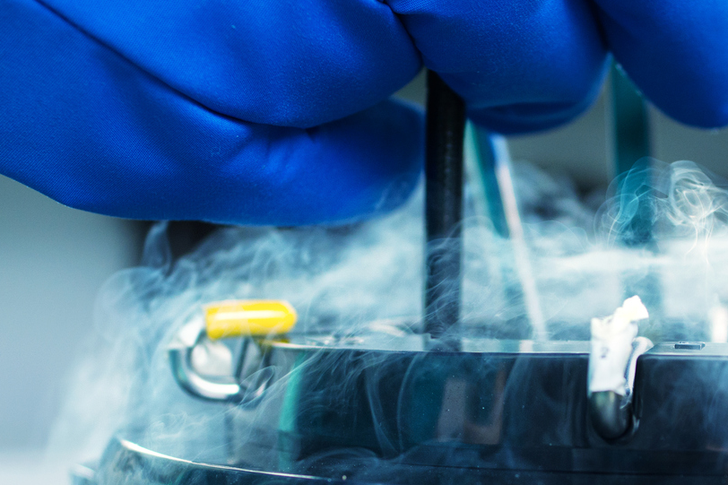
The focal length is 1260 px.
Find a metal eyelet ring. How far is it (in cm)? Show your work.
Position in the image: (227, 327)
Endpoints: (177, 381), (288, 302)
Size in pixels = sqrt((288 - 177)**2 + (381 - 302)**2) = 136 px
Real size ~ 2.6 cm
Distance = focal length * real size / size in pixels = 1260 * 2.6 / 136 = 24.1 cm
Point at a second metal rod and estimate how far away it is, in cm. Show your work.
Position in the image: (442, 207)
Endpoints: (438, 74), (438, 333)
Size in pixels = 333 - 74 = 259 px
Real size ~ 5.4 cm
Distance = focal length * real size / size in pixels = 1260 * 5.4 / 259 = 26.3 cm
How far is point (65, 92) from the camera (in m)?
0.211
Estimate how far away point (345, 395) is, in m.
0.228
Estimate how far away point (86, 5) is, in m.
0.203
